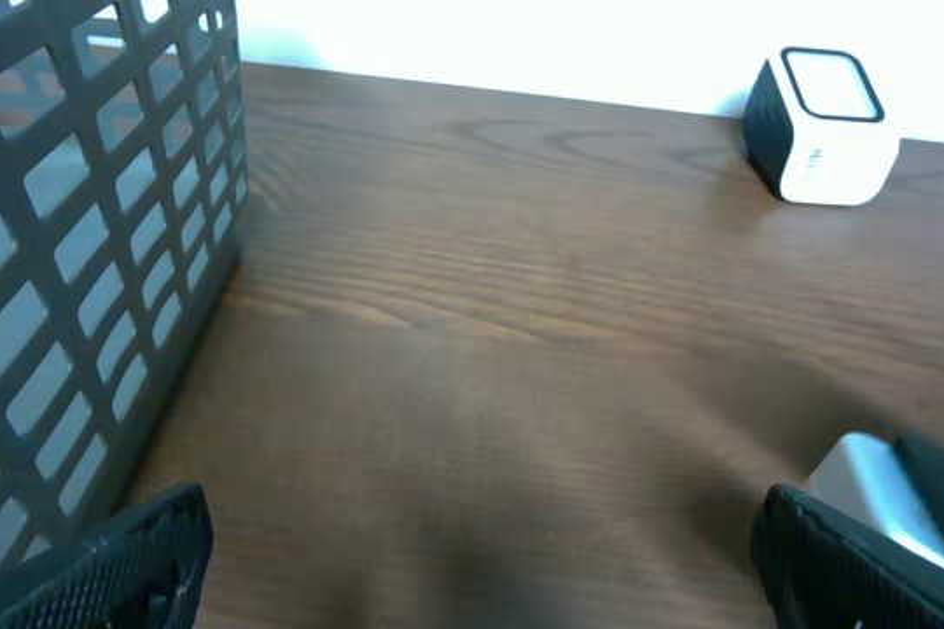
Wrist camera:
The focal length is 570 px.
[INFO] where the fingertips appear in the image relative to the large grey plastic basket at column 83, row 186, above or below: below
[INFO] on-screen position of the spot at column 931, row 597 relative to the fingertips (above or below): below
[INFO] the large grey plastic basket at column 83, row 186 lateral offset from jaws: 11.8 cm left
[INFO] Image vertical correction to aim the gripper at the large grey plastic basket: up
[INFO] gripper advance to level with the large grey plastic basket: 9.8 cm
